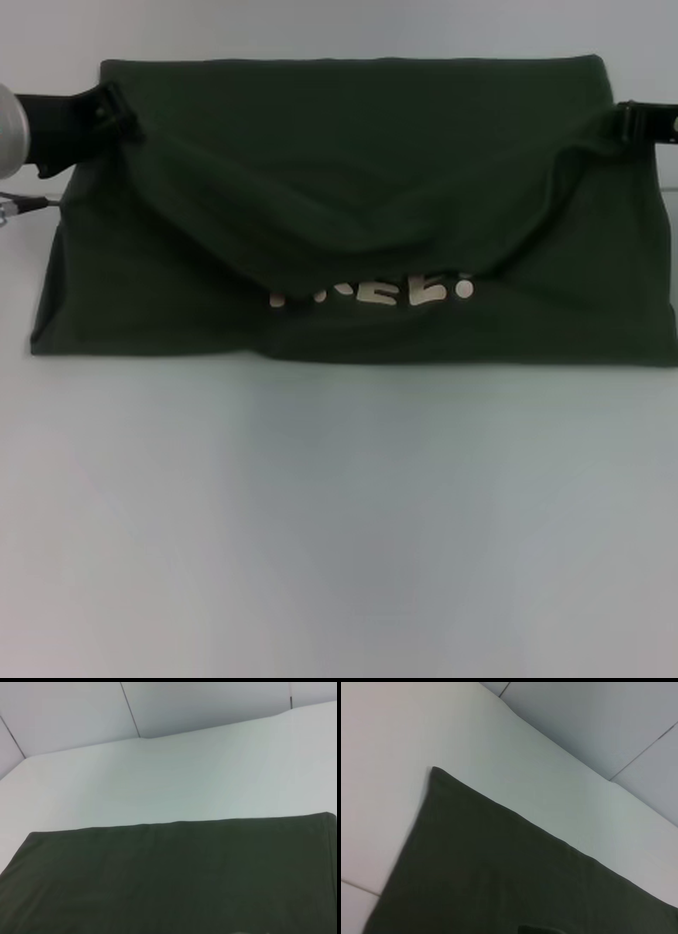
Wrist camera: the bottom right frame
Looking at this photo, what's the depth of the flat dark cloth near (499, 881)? 374 mm.
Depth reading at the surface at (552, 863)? 457 mm.
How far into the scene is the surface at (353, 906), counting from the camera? 263 mm.
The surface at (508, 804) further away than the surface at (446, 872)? Yes.
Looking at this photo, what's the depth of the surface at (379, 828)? 325 mm.
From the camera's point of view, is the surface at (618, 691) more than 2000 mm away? No.
